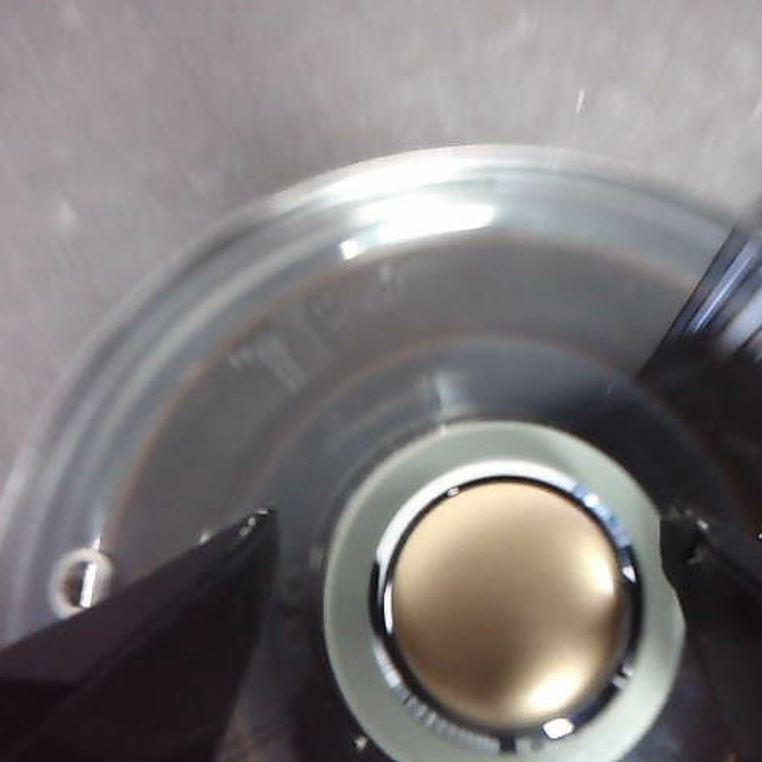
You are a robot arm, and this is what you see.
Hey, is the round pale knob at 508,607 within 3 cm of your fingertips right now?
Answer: yep
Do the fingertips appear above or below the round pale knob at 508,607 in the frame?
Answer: above
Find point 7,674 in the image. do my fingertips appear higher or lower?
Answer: higher
